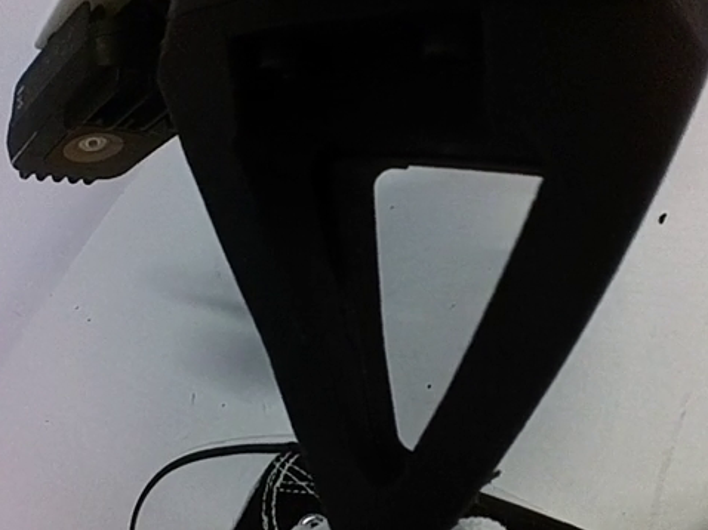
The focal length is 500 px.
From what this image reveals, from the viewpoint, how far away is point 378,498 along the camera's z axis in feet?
0.214

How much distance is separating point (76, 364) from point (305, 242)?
1.140 feet

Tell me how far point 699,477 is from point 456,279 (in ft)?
0.380

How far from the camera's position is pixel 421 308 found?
0.637ft

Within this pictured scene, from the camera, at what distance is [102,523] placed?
0.706ft

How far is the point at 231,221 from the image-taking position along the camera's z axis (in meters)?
0.060

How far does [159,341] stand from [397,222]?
6.38 inches

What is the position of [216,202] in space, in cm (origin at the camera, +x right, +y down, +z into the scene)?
(-1.7, -0.8, 6.0)

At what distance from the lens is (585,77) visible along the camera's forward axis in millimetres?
33

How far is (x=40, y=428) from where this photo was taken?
1.027ft

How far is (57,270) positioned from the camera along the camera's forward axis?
0.523m

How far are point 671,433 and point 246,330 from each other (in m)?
0.193

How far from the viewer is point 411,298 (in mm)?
200

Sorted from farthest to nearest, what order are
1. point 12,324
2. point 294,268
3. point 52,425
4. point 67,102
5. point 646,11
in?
1. point 12,324
2. point 52,425
3. point 67,102
4. point 294,268
5. point 646,11

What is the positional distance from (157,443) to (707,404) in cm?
23.5

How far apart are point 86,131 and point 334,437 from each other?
0.289 ft

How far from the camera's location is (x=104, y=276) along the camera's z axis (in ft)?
1.324

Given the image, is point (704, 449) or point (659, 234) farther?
point (659, 234)

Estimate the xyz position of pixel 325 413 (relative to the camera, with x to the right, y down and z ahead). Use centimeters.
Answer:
(-0.4, 2.0, 6.6)

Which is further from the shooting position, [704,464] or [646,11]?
[704,464]

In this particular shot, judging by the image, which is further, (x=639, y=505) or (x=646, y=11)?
(x=639, y=505)

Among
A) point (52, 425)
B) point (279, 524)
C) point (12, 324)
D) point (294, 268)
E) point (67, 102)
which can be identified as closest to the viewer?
point (294, 268)

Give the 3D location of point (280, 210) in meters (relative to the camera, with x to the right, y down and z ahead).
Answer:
(-0.009, -0.007, 0.061)
